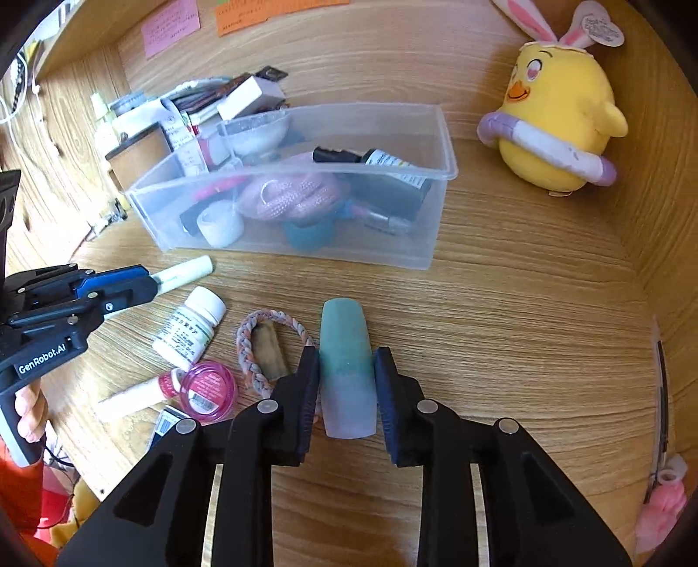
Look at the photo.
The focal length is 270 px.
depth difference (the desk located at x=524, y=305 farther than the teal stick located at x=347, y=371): 0.04 m.
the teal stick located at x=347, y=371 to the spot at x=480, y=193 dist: 0.22 m.
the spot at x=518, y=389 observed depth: 0.11 m.
